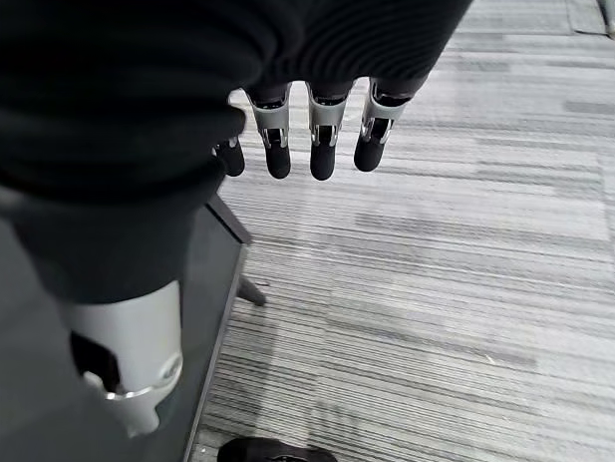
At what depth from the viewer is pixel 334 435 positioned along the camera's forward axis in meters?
0.506

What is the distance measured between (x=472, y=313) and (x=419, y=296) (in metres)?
0.090

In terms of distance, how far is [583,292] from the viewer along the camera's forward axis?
537 millimetres

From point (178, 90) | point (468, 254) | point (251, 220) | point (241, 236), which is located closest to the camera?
point (178, 90)

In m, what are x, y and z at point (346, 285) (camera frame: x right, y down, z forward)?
(0.074, 0.106, 0.605)

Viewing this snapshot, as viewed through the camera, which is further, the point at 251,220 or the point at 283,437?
the point at 251,220

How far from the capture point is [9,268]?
136 millimetres

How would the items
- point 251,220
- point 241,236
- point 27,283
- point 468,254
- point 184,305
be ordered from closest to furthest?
point 27,283 → point 184,305 → point 241,236 → point 468,254 → point 251,220

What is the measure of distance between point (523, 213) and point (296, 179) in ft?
1.482

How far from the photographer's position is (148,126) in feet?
0.186

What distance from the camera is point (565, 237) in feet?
1.899

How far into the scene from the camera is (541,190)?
0.622 meters

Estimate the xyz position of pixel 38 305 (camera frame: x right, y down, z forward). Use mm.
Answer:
(-133, 37, 150)

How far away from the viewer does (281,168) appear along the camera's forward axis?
0.646 ft

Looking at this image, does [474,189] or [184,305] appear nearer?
[184,305]

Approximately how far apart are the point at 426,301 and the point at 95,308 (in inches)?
22.74

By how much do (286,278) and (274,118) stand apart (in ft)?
1.641

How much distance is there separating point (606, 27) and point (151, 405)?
1.114 m

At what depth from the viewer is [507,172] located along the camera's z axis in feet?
2.127

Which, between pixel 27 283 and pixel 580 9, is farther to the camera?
pixel 580 9

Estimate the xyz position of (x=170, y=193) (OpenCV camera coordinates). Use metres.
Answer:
(-0.030, -0.008, 0.068)

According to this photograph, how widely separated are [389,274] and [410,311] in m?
0.076

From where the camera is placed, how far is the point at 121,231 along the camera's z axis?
6.3 cm
